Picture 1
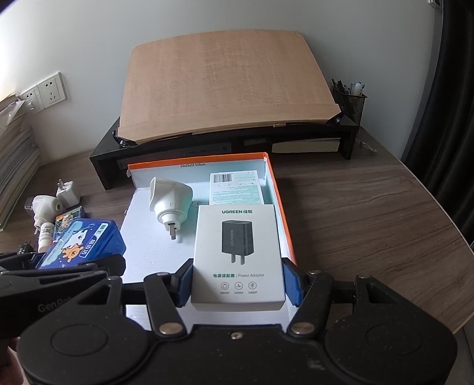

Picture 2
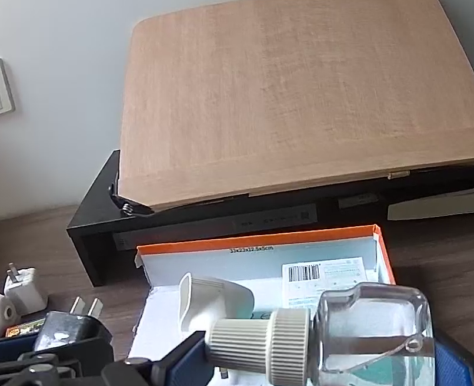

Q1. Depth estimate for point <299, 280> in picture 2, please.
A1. 13.7 inches

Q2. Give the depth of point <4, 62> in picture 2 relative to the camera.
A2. 21.8 inches

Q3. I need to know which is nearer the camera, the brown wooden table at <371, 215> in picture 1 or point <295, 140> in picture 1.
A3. The brown wooden table at <371, 215> in picture 1

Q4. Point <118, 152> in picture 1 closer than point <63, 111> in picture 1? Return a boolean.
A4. True

